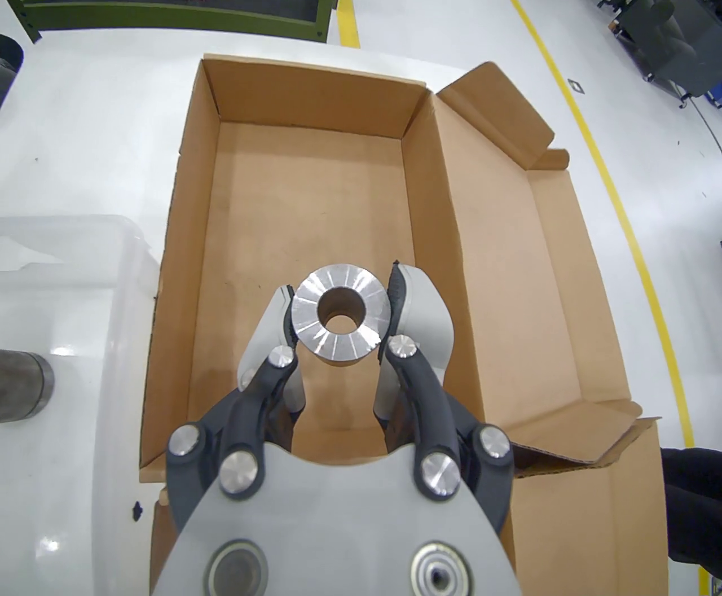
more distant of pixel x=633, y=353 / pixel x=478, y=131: Pixel x=633, y=353
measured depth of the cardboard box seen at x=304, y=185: 276 millimeters
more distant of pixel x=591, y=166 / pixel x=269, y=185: Pixel x=591, y=166
